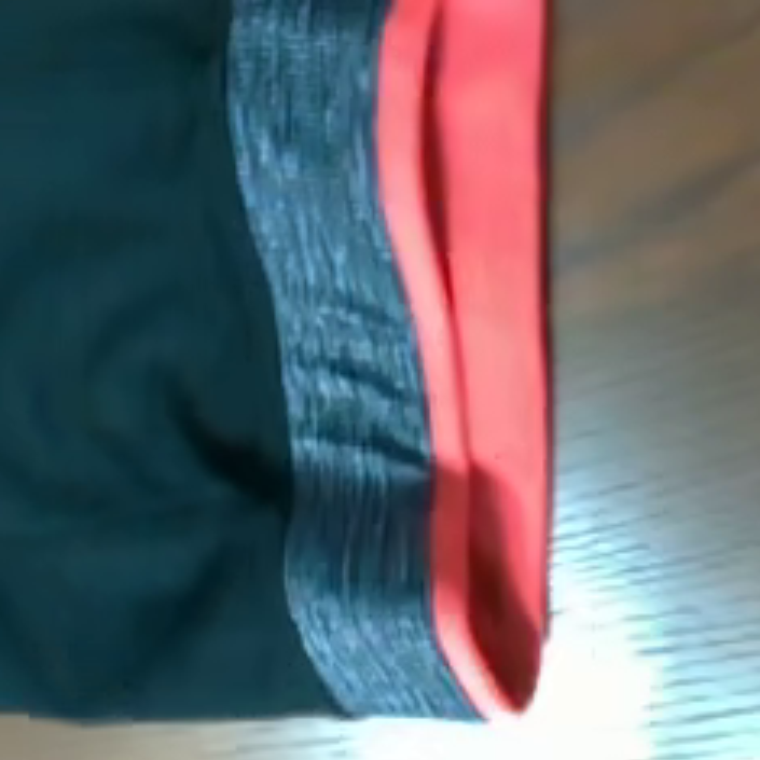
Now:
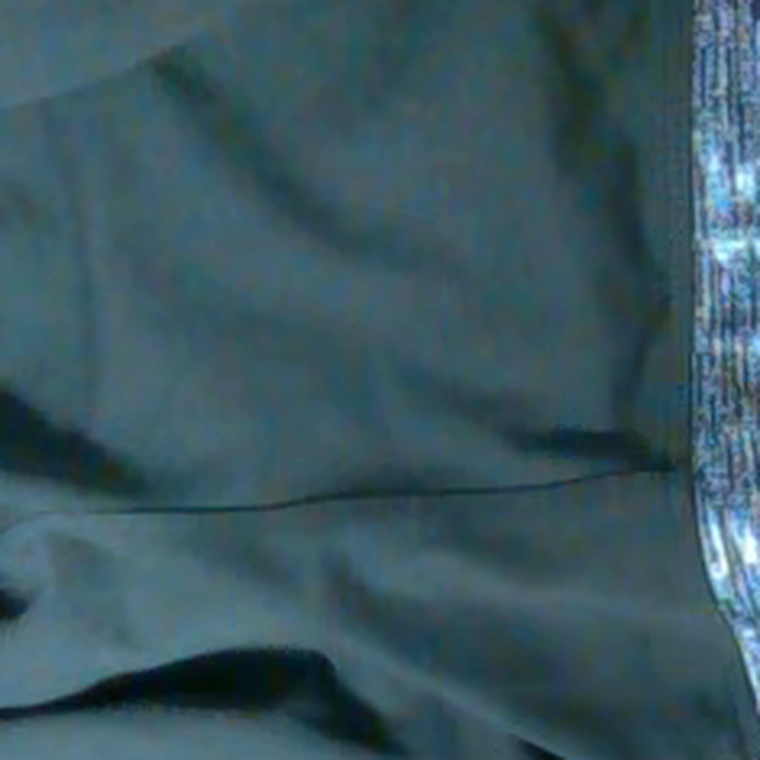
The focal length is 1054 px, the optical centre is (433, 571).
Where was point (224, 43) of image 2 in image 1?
out of view
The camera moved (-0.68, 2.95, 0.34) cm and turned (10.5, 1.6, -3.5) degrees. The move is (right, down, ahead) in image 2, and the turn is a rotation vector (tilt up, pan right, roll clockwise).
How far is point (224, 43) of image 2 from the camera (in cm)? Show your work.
Same point in image 1: out of view, so can't triangulate
Depth by eye ≈ 24.0 cm
